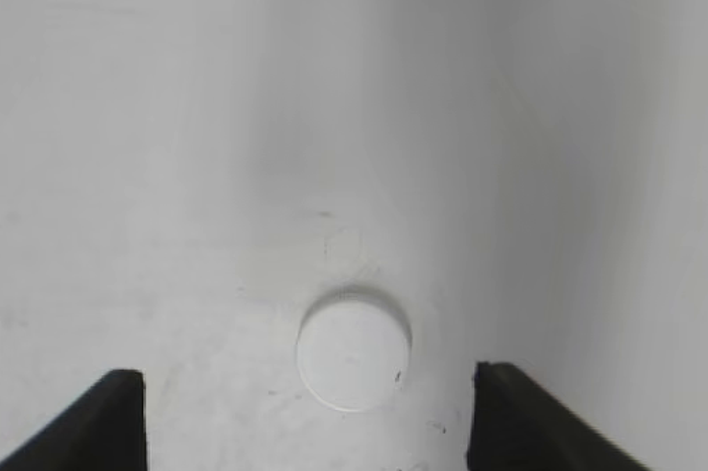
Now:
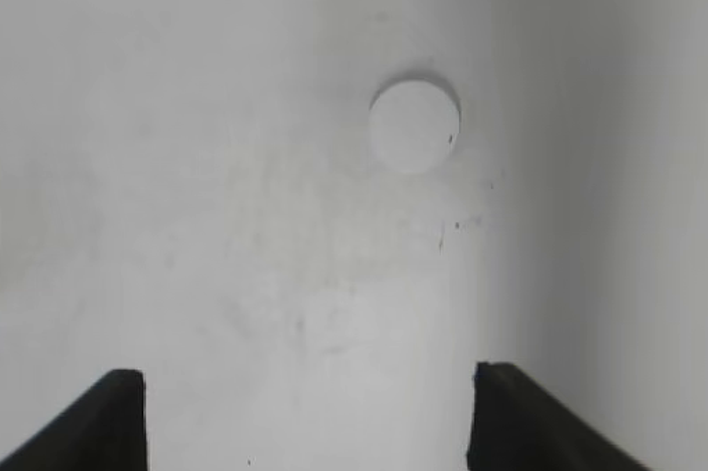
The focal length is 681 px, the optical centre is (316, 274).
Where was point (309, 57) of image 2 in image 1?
[229, 258]
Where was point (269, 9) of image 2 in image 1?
[181, 196]
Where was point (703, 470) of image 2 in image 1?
out of view
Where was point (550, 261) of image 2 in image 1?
out of view
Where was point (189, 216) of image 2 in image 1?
hidden
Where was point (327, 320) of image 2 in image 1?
out of view
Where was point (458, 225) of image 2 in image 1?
out of view
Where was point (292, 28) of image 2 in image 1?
[210, 222]
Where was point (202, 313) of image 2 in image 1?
out of view
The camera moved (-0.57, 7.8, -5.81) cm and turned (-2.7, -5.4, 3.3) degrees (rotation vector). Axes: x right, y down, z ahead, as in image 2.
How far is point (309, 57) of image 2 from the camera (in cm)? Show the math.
Match in image 1: (229, 258)
Lens distortion: small
Without the rotation = (229, 258) rotated by (2.7, 5.4, -3.3) degrees = (292, 229)
Shift in y = 229 - 57 = 172 px
Pixels from centre = 229 - 274 = -45 px
Depth = (focal length * move down - pixels from centre * move ahead) / shift = (681 * 7.8 - (-45) * (-5.81)) / 172 = (5311.8 - 261.45) / 172 = 5050.35 / 172 = 29.4 cm
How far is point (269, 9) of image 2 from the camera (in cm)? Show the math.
Match in image 1: (181, 196)
Lens distortion: small
Without the rotation = (181, 196) rotated by (2.7, 5.4, -3.3) degrees = (241, 171)
Shift in y = 171 - 9 = 162 px
Pixels from centre = 171 - 274 = -103 px
Depth = (focal length * move down - pixels from centre * move ahead) / shift = (681 * 7.8 - (-103) * (-5.81)) / 162 = (5311.8 - 598.43) / 162 = 4713.37 / 162 = 29.1 cm
